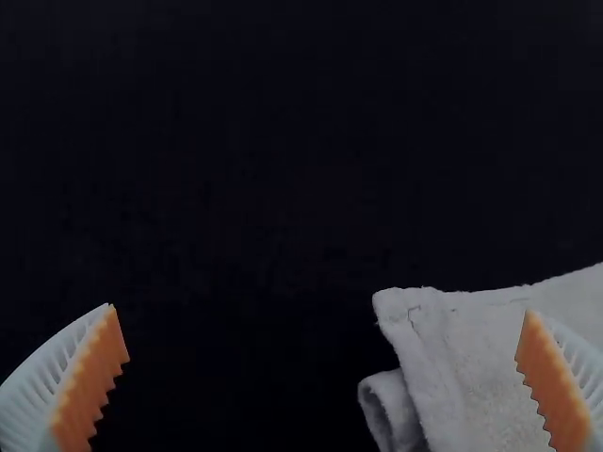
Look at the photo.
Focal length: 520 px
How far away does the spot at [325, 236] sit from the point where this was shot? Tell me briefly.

Approximately 246 millimetres.

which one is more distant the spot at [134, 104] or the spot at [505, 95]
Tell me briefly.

The spot at [505, 95], by depth.

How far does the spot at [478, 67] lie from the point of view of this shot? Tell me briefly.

Approximately 359 millimetres.

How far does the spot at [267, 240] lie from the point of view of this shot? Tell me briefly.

I'd say 240 millimetres.

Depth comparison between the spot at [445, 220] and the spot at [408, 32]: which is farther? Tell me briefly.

It would be the spot at [408, 32].

